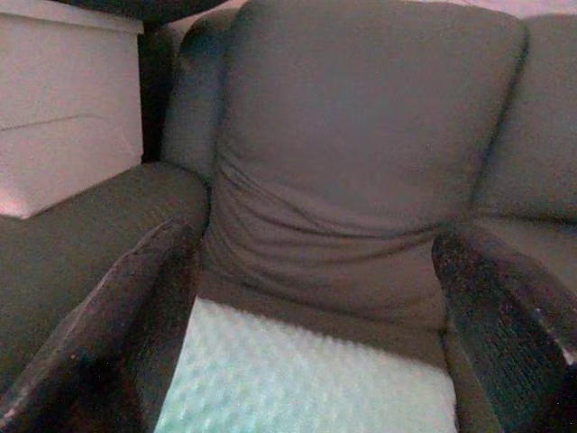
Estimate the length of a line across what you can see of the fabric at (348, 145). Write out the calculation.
Actual span ≈ 48.4 cm
Edges: (223, 116), (476, 175)
Apparent span = sqrt((476 - 223)^2 + (175 - 116)^2) = 260 px
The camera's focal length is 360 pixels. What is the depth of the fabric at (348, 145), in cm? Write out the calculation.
Distance = focal length * actual span / apparent span = 360 * 48.4 / 260 = 67.0 cm
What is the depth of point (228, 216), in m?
0.710
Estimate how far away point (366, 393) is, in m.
0.405
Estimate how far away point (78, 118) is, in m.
0.620
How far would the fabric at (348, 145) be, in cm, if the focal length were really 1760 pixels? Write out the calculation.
Distance = focal length * actual span / apparent span = 1760 * 48.4 / 260 = 327.6 cm
